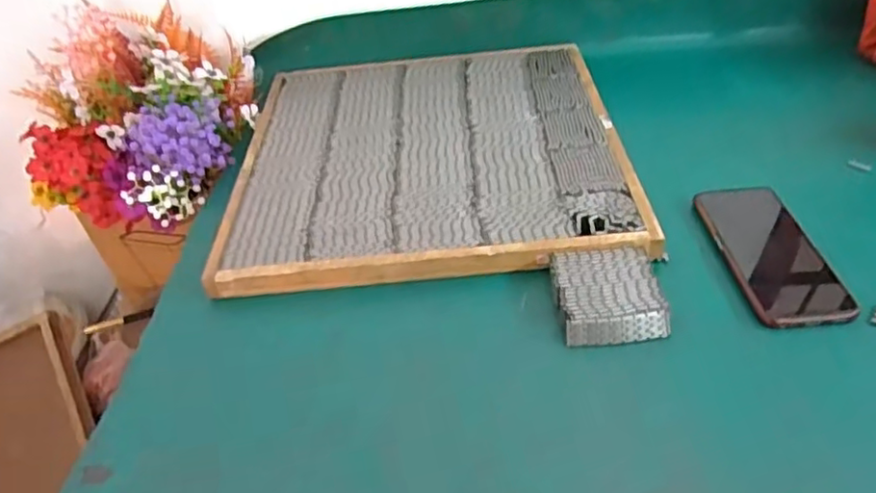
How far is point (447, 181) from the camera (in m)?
0.681
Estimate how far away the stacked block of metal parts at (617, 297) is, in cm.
52.0
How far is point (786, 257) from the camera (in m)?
0.540
